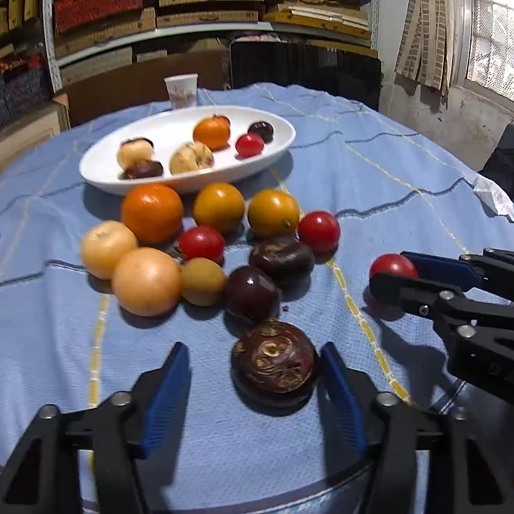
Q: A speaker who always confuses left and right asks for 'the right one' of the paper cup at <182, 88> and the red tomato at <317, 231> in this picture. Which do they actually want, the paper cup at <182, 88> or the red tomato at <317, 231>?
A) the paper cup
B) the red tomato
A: A
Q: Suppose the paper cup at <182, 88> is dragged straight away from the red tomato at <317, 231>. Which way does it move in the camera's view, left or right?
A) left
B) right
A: A
